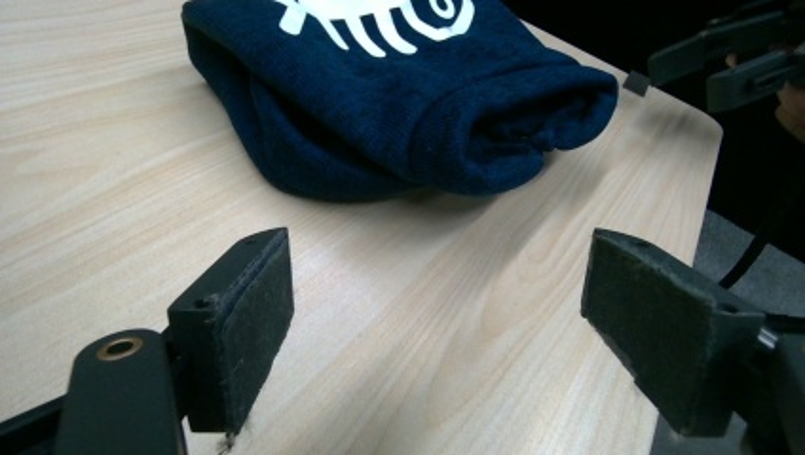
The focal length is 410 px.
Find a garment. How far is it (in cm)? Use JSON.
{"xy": [392, 97], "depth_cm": 17.3}
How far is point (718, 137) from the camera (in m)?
0.343
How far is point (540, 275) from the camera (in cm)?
19.1
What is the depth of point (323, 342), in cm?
14.6
